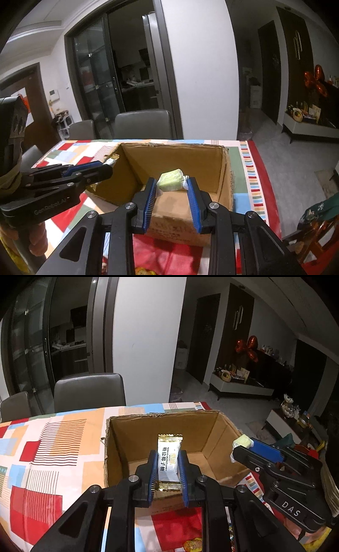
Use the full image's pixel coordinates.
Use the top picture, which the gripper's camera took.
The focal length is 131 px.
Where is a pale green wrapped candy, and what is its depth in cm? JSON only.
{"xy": [171, 182], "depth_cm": 11.8}
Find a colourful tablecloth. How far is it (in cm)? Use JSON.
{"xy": [243, 169], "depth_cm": 36.1}
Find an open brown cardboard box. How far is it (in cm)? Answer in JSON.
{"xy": [169, 147], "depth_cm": 25.9}
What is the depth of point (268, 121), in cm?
209.5
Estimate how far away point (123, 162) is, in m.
0.300
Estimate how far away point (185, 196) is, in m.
0.305
